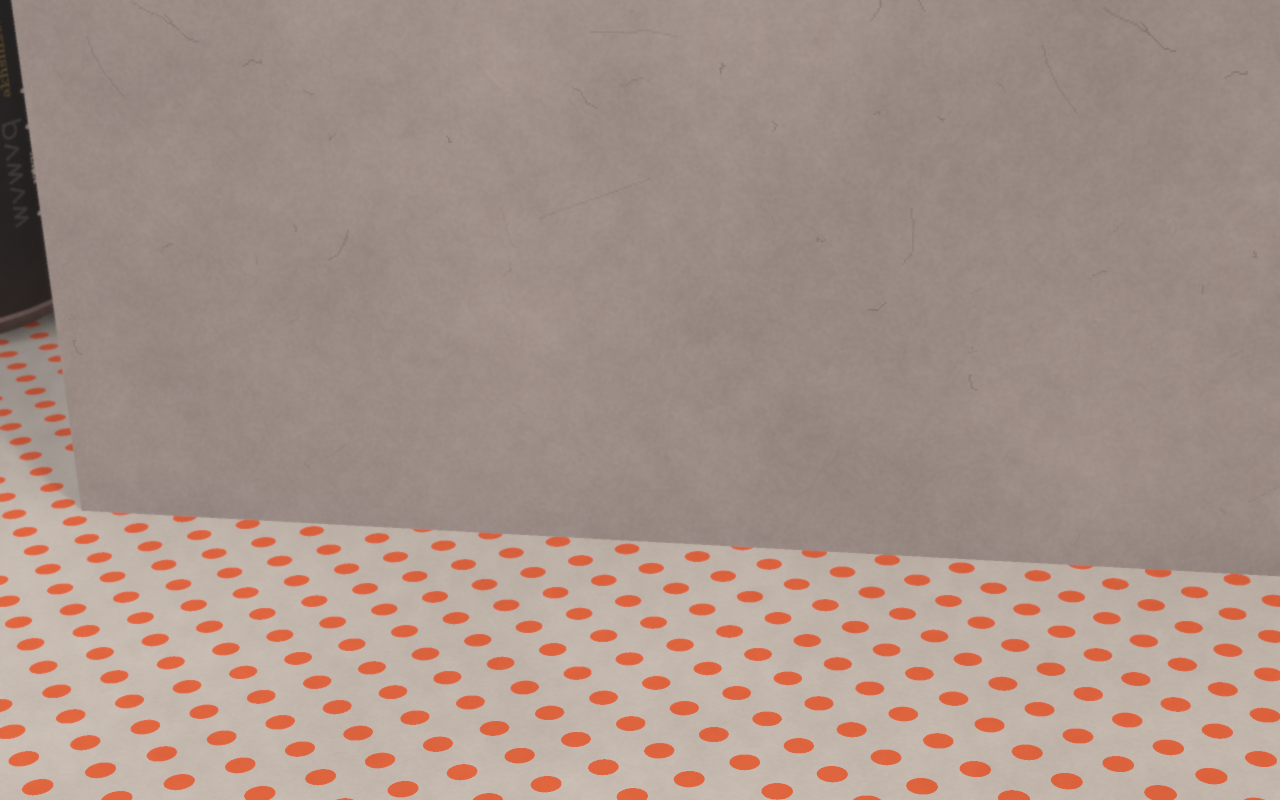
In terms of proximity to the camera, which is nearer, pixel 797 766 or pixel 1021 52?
pixel 797 766

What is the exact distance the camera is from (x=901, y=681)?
0.305 metres

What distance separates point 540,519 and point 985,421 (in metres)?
0.075

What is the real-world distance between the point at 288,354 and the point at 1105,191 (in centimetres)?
13.3

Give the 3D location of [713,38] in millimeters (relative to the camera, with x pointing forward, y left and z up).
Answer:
(319, -11, 54)

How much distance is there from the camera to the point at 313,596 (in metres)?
0.337

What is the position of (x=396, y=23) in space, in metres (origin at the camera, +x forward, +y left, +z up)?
(0.328, 0.037, 0.058)

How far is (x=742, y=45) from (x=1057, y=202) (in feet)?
0.171

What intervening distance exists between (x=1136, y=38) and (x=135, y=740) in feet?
0.565

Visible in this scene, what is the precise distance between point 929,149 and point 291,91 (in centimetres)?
9.9

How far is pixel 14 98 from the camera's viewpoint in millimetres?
446

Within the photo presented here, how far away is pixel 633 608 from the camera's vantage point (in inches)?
12.96

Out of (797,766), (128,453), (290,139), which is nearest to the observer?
(797,766)

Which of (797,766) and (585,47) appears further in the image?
(585,47)

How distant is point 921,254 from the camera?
325 millimetres

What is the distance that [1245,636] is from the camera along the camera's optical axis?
1.032ft

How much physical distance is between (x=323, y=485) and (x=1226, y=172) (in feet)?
0.504

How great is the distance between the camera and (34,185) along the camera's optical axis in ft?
1.492

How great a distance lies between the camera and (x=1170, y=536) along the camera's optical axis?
0.334 metres

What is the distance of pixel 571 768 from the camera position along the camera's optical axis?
0.938 feet

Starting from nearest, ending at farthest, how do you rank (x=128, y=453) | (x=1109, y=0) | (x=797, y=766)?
(x=797, y=766)
(x=1109, y=0)
(x=128, y=453)

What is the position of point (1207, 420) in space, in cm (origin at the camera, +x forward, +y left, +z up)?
(32.6, -8.6, -0.3)
